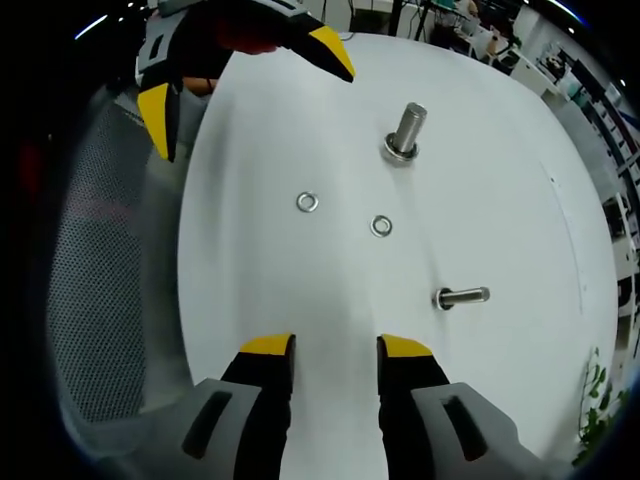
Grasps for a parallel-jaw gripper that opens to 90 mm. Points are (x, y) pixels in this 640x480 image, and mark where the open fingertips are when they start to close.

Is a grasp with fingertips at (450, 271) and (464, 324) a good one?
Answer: Yes

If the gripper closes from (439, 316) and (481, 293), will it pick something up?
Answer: Yes

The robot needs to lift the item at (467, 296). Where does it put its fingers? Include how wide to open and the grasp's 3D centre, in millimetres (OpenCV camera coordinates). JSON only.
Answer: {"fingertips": [[451, 263], [466, 329]], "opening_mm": 52, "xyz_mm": [97, 38, 130]}

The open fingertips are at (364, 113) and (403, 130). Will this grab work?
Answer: No

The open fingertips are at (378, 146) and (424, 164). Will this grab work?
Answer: No

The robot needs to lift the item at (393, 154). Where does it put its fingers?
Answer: [[385, 126], [427, 142]]

